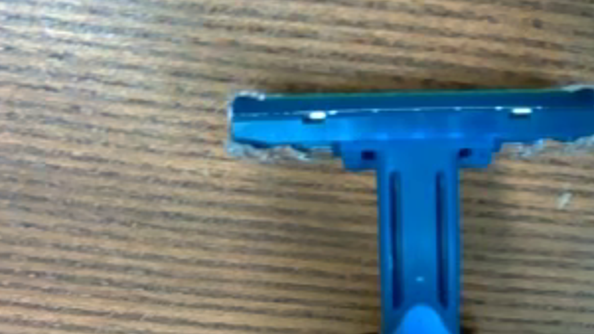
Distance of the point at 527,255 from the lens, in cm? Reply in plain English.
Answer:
The distance from the camera to the point at 527,255 comes out to 8.6 centimeters.
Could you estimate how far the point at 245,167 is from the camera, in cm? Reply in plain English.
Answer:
Looking through the camera, the point at 245,167 is about 8.6 centimeters away.
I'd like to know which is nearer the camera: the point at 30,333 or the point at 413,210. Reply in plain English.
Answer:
Of the point at 30,333 and the point at 413,210, the shallower in depth is the point at 413,210.
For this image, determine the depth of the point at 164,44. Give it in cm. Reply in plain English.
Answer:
Looking through the camera, the point at 164,44 is about 8.0 centimeters away.
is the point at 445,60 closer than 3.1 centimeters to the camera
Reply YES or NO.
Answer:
NO
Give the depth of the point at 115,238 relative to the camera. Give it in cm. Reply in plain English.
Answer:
The point at 115,238 sits 9.3 centimeters from the camera.
